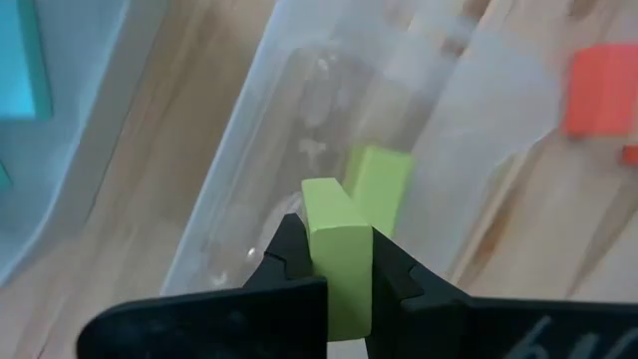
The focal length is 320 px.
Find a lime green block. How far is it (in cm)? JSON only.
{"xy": [380, 166], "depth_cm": 19.1}
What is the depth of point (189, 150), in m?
0.203
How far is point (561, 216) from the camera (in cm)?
26.4
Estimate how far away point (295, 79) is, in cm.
20.7
